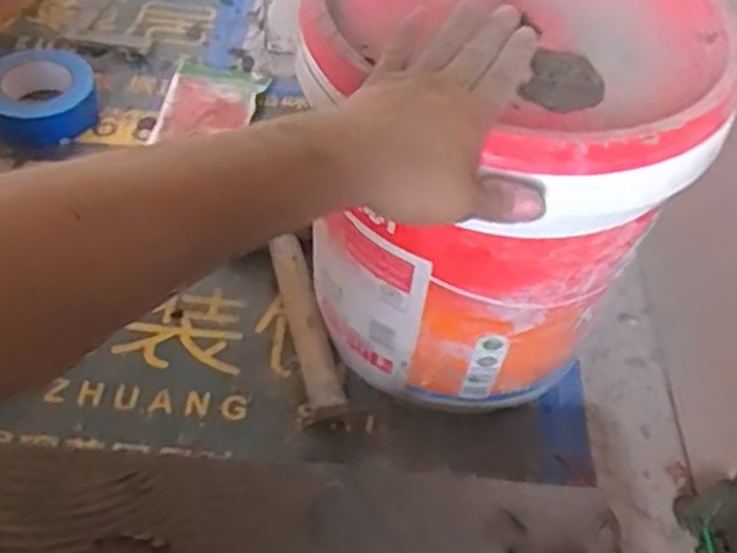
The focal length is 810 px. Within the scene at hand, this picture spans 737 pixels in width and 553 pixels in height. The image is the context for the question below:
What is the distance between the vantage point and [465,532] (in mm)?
565

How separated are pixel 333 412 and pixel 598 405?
0.255 m

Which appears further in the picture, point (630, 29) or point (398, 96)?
point (630, 29)

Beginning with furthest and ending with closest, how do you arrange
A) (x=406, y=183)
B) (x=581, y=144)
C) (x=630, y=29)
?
1. (x=630, y=29)
2. (x=581, y=144)
3. (x=406, y=183)

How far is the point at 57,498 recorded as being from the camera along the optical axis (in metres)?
0.559

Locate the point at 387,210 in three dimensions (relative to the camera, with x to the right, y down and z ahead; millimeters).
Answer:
(10, -34, 419)

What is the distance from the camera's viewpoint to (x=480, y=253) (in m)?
0.564

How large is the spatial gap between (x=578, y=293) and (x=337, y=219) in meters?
0.194

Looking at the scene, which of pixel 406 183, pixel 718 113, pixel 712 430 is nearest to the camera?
pixel 406 183

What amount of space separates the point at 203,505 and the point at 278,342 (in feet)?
0.746

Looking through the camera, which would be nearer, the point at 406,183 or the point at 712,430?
the point at 406,183

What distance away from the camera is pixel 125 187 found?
0.318 metres

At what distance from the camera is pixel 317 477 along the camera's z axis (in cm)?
59.1

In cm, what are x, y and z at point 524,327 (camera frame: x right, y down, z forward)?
(12.2, 3.9, 64.0)

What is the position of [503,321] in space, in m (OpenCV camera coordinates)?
(0.103, 0.033, 0.627)

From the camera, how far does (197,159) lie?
1.123 feet

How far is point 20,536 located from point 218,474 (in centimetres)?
13.0

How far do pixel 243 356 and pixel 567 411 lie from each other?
1.009 ft

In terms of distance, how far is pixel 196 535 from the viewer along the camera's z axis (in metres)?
0.559

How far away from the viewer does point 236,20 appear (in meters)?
1.104

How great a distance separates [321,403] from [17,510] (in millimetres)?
254

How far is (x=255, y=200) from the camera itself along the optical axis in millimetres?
366

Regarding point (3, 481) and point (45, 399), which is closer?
point (3, 481)
